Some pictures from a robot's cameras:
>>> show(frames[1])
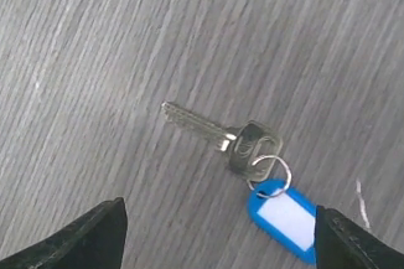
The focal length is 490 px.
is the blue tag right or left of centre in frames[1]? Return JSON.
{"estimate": "right"}
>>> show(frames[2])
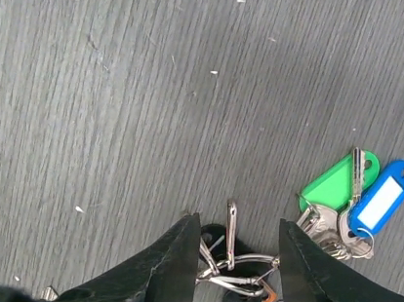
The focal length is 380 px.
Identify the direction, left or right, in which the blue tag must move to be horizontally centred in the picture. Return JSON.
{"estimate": "left"}
